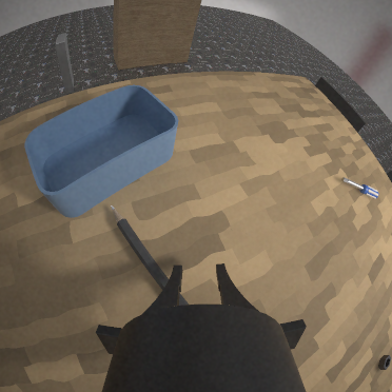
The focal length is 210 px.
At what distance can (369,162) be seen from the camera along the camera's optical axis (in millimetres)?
300

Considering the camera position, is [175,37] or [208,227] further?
[175,37]

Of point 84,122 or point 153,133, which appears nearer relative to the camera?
point 84,122

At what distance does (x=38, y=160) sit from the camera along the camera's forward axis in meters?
0.156

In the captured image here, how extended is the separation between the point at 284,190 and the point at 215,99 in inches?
6.13

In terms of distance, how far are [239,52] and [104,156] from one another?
2.312 metres

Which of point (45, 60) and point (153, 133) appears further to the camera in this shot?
point (45, 60)

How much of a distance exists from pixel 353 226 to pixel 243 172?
170 mm

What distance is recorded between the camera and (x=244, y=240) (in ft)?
0.587

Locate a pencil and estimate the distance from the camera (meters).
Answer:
[142, 253], 0.149 meters

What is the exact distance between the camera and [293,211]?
0.673 ft

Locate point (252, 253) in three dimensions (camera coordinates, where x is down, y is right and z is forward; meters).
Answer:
(0.051, 0.050, 0.175)

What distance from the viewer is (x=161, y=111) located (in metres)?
0.185

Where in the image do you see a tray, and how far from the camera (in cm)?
(97, 143), 19.2 cm

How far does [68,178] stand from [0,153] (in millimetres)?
119

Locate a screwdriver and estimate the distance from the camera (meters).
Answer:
(363,189), 0.242 meters

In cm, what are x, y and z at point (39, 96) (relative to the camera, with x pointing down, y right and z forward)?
(-68.9, -109.2, 102.7)

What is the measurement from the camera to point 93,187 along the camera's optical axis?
0.475 ft

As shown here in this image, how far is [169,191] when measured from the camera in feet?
0.614

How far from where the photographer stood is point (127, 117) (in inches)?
8.51
